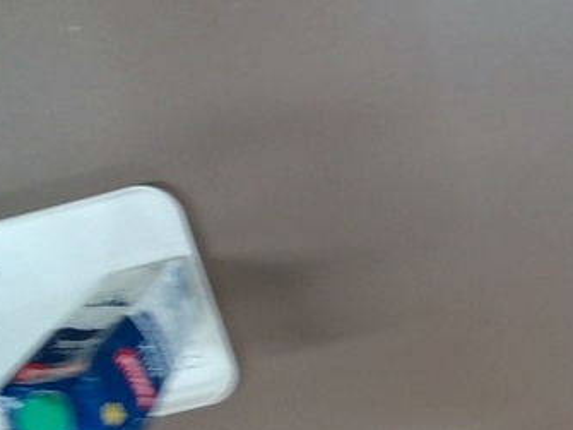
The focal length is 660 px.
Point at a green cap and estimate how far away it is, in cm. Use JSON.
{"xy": [41, 420], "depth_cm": 40.8}
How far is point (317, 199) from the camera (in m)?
0.584
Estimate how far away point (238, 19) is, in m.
0.542
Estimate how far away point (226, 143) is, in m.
0.571
